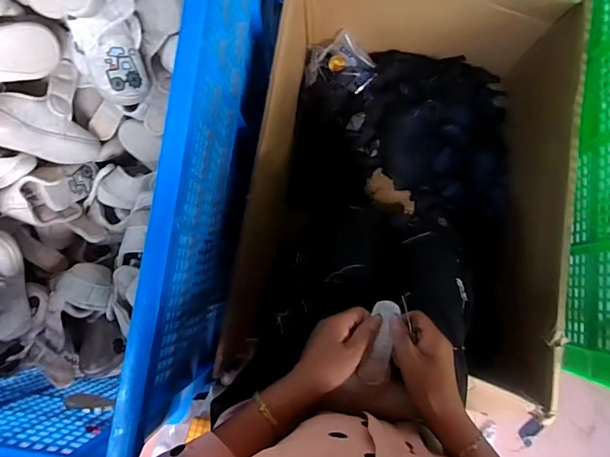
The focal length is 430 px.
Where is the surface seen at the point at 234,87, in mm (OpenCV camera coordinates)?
(-103, -204, 628)

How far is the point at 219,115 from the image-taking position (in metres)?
0.58

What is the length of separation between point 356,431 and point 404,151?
0.66 metres

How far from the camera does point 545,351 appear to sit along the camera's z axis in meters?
0.66

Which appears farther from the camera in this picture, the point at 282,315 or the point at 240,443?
the point at 282,315

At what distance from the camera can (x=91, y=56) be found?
563mm

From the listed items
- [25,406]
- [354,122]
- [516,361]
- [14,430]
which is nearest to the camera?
[14,430]

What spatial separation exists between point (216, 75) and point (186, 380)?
15.71 inches

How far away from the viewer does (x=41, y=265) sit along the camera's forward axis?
673 mm

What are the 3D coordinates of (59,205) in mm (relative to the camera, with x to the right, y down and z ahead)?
(-374, -34, 655)

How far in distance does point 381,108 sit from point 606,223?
479 mm

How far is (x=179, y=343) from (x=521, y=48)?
0.83 meters

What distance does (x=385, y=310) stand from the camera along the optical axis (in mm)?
491

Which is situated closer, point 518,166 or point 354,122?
point 518,166

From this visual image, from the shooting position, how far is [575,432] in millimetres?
889

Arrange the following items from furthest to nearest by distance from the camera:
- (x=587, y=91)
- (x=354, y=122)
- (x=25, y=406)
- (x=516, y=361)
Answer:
(x=354, y=122)
(x=516, y=361)
(x=587, y=91)
(x=25, y=406)

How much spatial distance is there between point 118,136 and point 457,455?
0.64 m

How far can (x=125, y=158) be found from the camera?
70.5 centimetres

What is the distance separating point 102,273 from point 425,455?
48.7 cm

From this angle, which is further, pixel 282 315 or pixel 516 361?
pixel 516 361

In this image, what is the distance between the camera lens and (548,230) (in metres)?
0.69

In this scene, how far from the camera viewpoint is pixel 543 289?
0.69 metres

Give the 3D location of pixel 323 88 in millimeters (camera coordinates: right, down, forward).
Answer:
(40, -304, 939)
